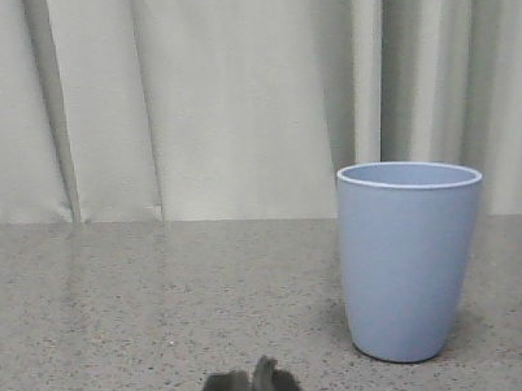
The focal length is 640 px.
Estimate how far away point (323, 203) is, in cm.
69.1
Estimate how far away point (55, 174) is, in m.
0.658
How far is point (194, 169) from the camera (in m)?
0.672
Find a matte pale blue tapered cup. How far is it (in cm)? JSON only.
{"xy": [407, 213], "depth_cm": 32.6}
